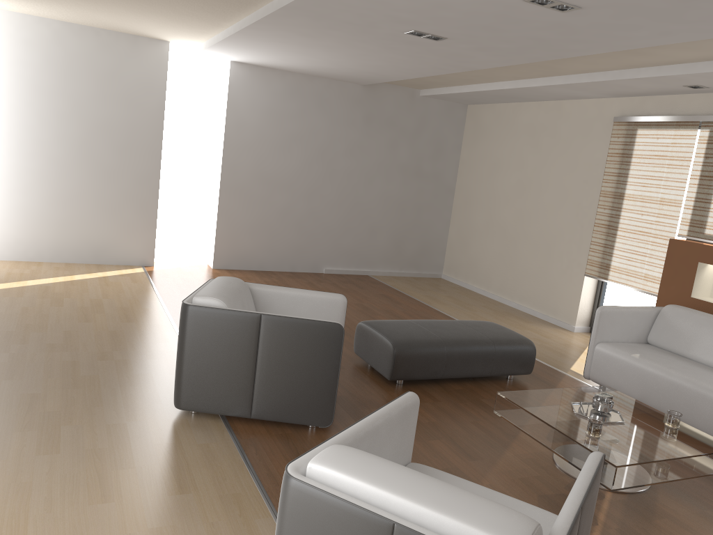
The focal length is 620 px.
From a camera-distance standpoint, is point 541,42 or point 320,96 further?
point 320,96

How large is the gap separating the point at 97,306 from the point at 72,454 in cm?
271

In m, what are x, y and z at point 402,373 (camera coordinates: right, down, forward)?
(0.32, 0.74, 4.33)

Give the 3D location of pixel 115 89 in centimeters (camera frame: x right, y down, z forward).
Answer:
(-267, -197, 684)

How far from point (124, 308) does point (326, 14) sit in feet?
10.0

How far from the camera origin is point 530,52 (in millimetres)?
4720

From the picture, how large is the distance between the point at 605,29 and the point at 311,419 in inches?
115

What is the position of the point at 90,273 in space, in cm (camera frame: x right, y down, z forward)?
(-286, 6, 664)

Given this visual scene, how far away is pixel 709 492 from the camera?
11.1 feet

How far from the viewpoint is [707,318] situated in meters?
4.74

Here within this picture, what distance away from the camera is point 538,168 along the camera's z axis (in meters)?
7.39

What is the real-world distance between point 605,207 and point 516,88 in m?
1.57

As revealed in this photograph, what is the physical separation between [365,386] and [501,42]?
2.67 m

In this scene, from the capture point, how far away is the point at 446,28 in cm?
427

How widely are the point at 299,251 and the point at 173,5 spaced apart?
372 cm

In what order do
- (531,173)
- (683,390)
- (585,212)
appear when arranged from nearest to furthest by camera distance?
(683,390) < (585,212) < (531,173)

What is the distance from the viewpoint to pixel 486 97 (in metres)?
7.65

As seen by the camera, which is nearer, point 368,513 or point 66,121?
point 368,513

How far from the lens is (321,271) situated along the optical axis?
27.3ft

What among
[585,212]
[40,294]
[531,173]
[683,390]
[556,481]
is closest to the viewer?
[556,481]

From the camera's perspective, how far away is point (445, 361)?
4457 mm

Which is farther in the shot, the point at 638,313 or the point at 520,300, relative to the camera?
the point at 520,300

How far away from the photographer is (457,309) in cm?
714
